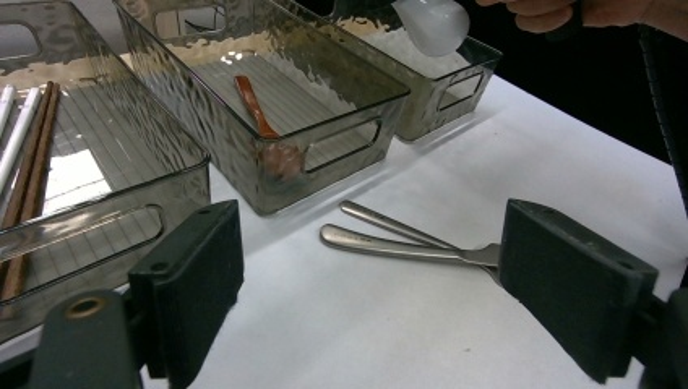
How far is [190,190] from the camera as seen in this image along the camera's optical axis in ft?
0.67

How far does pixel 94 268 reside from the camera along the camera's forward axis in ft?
0.63

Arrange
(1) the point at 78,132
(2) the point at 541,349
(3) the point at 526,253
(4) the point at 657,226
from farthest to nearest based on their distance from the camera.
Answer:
(4) the point at 657,226 → (1) the point at 78,132 → (2) the point at 541,349 → (3) the point at 526,253

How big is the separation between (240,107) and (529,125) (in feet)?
1.20

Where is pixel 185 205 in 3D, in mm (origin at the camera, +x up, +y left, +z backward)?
(-6, 94, -209)

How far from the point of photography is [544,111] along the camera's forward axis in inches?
19.75

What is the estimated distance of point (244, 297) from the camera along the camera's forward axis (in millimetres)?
229

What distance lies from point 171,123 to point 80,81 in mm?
205

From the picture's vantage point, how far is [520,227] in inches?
3.48

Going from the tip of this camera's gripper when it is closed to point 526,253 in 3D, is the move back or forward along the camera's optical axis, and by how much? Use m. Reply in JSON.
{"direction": "back", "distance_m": 0.027}

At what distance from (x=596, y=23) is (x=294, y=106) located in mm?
275

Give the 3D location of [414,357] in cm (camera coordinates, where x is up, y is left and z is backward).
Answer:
(-10.3, -4.5, -22.2)

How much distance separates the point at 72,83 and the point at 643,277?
44.9cm

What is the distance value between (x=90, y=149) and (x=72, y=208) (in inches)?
6.32

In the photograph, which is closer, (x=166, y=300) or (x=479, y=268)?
(x=166, y=300)

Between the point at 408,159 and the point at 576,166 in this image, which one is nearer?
the point at 408,159

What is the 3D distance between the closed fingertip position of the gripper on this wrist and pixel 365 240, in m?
0.16

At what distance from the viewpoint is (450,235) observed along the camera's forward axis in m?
0.30

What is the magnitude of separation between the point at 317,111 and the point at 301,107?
0.02m

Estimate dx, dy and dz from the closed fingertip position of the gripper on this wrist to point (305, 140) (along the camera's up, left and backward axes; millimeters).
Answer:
(46, 36, -132)

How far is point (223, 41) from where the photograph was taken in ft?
1.42

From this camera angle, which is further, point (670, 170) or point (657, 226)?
point (670, 170)

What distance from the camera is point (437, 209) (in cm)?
31.9

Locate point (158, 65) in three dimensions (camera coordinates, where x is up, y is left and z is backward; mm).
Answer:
(116, 167, -314)

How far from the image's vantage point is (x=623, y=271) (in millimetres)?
63

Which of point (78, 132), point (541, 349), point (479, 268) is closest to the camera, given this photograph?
point (541, 349)

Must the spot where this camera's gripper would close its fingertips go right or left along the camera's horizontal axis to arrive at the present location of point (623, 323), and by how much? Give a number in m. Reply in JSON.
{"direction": "right", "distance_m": 0.042}
